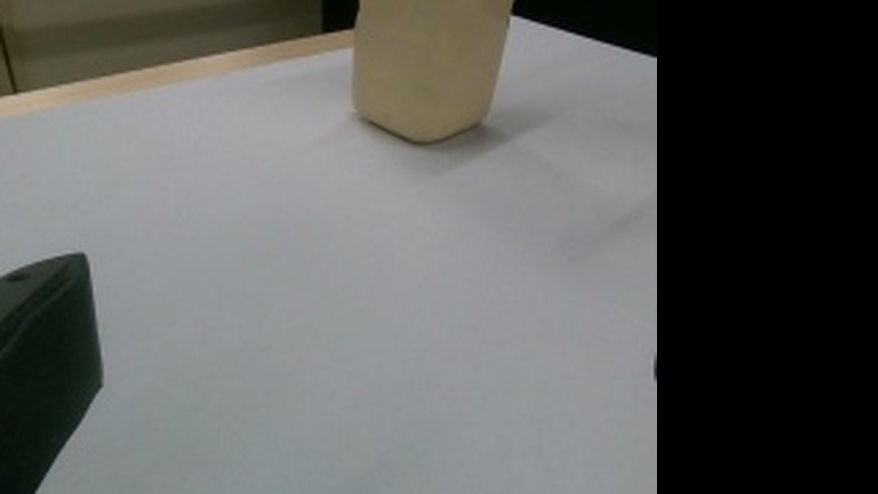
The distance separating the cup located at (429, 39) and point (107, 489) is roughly 30cm.
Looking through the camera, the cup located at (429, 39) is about 36cm away.
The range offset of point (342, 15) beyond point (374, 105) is 107cm.
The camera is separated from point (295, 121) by 43cm.
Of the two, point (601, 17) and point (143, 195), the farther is point (601, 17).
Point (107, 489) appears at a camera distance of 19cm.
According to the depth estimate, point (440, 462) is 21cm from the camera.
